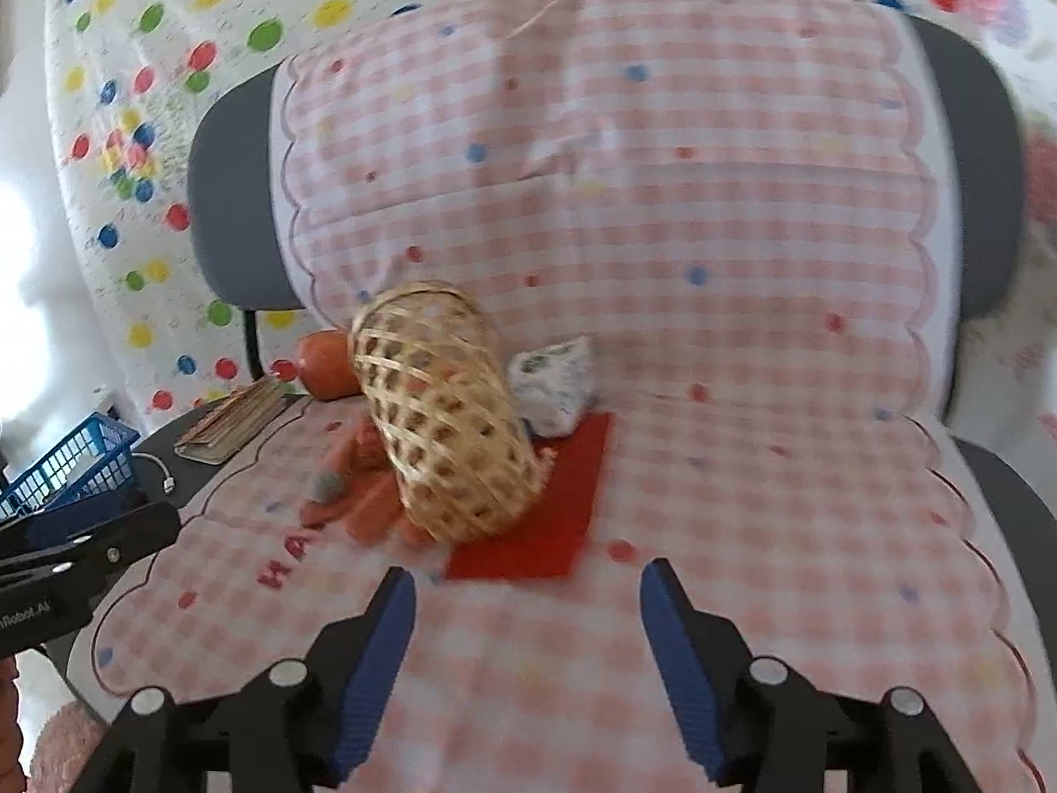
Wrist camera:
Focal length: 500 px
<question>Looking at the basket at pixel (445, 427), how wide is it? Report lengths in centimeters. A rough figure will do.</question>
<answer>7 cm wide.</answer>
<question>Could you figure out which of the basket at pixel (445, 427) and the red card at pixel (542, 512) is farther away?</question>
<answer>the red card</answer>
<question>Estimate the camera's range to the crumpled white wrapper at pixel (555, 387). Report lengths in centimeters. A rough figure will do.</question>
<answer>Around 32 cm.</answer>
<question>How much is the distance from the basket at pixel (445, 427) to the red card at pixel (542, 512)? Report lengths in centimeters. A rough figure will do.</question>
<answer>Just about 8 cm.</answer>
